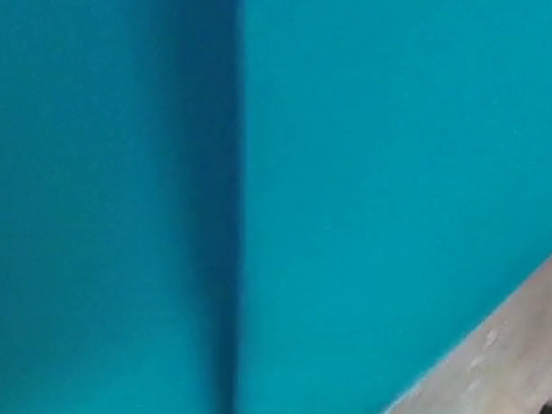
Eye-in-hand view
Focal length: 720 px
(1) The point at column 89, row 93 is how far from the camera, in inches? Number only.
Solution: 3.8
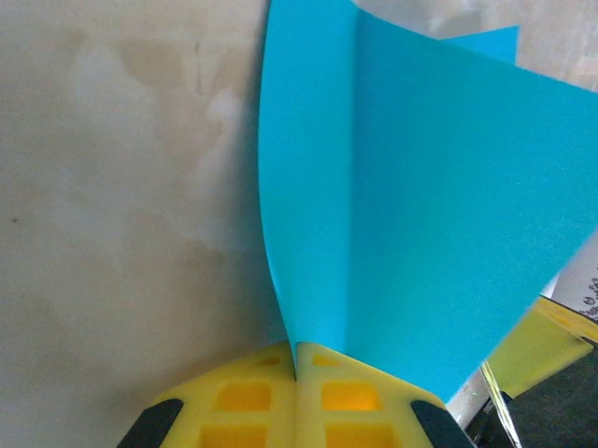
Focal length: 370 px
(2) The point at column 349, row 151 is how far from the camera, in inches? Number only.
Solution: 3.6
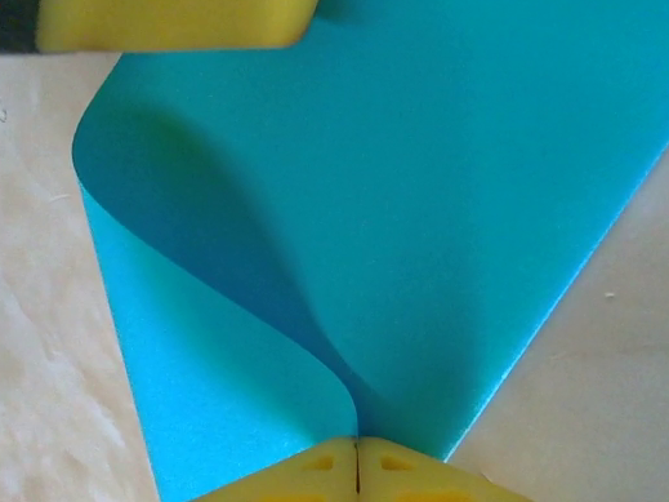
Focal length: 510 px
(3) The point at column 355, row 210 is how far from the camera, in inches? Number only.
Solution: 3.4
